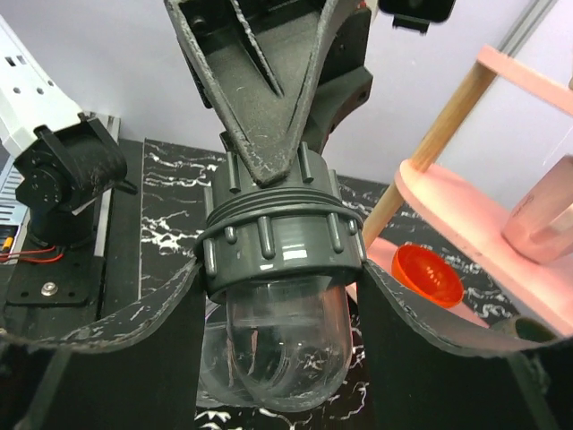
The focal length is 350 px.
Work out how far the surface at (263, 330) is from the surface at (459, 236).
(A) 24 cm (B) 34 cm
(B)
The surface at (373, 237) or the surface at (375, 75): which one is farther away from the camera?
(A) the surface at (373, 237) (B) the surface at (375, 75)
(B)
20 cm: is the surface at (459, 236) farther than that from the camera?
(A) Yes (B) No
(A)
